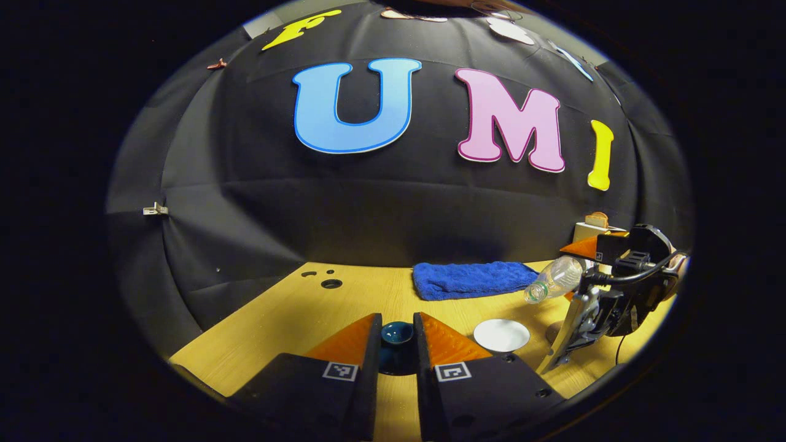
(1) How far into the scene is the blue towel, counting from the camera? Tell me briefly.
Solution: It's about 16.5 inches away.
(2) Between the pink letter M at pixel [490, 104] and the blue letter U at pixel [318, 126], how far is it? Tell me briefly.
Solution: They're about 16.5 inches apart.
